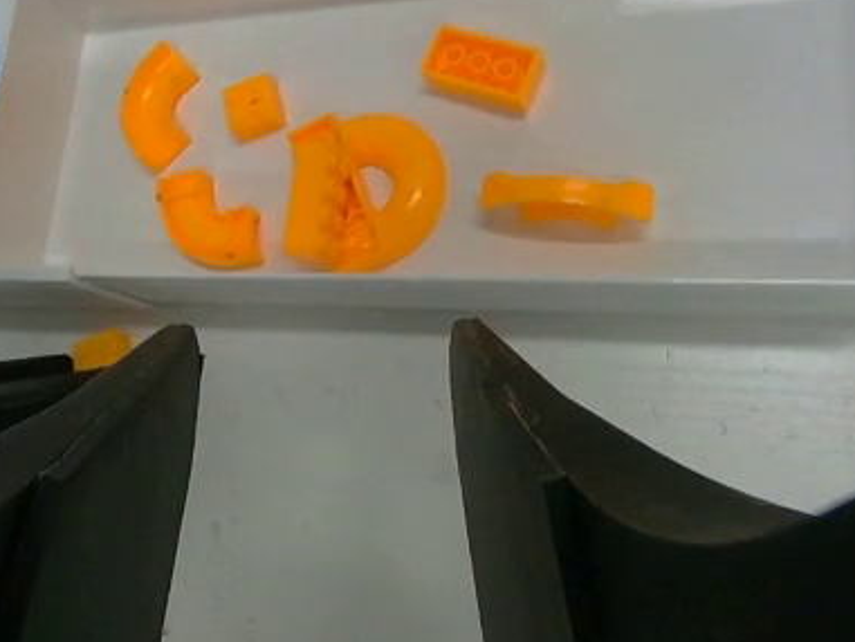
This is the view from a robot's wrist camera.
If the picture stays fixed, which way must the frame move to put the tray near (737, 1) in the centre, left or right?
Right
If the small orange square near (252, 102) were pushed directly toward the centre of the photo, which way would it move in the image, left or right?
Right
